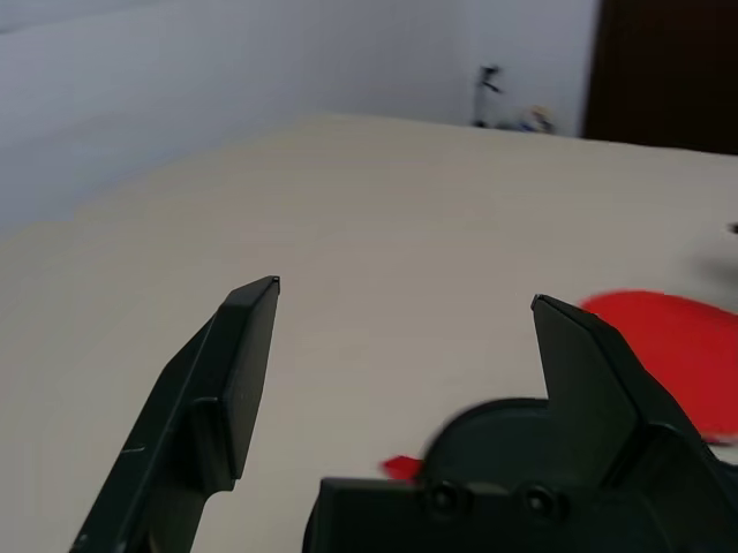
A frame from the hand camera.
Which one is farther, camera-wise: the spot at (374, 459) or the spot at (128, 318)? Tell me briefly.

the spot at (128, 318)

Which one is farther, camera-wise: the spot at (683, 70) or the spot at (194, 313)? Tell me briefly.

the spot at (683, 70)

Which one is farther, camera-wise: the spot at (676, 38) or the spot at (648, 271)? Tell me briefly.

the spot at (676, 38)

the depth at the spot at (89, 379)? Give it in inches. Tell me briefly.

16.7 in or so.

